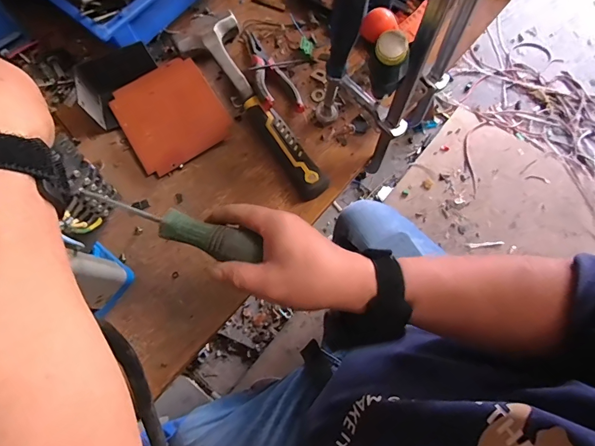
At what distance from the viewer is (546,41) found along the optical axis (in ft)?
4.220

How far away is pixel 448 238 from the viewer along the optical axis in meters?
1.088

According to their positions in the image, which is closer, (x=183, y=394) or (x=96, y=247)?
(x=96, y=247)

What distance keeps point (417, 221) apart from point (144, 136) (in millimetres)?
855

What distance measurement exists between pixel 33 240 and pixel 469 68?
1.459m

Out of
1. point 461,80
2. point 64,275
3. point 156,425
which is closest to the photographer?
point 64,275

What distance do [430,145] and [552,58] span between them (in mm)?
558

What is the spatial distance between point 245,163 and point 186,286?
0.168 meters

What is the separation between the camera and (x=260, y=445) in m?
0.510

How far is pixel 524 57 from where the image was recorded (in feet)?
4.214

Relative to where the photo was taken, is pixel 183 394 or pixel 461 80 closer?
pixel 183 394

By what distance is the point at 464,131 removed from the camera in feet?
3.894

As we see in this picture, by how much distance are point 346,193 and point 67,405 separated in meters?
1.085

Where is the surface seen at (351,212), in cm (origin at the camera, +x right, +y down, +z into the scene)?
(10.0, -2.0, 69.0)

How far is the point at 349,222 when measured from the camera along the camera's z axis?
67.1cm

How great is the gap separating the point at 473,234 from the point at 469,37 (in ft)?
2.203

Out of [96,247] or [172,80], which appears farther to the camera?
[172,80]

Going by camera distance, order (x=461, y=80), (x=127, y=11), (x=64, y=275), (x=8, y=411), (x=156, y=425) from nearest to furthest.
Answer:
1. (x=8, y=411)
2. (x=64, y=275)
3. (x=156, y=425)
4. (x=127, y=11)
5. (x=461, y=80)

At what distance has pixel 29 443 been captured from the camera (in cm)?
11.9

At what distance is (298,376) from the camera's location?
550mm

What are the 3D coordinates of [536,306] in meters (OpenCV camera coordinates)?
(0.174, 0.061, 0.269)

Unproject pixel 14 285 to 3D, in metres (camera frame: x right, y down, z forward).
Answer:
(-0.111, 0.025, 0.146)

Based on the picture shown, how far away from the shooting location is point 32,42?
0.549 m
